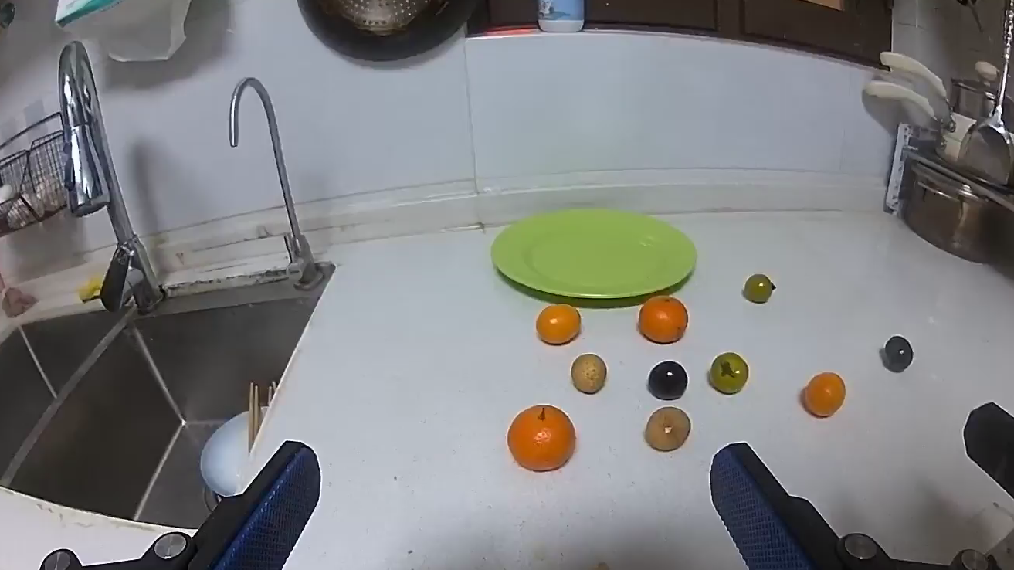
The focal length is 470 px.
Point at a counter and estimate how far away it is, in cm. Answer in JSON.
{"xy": [405, 344], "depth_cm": 40.1}
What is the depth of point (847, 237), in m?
0.55
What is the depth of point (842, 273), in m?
0.46
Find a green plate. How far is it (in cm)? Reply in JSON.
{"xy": [521, 251], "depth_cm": 51.7}
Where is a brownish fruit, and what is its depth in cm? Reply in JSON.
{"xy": [668, 429], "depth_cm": 27.1}
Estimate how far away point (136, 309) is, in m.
0.52
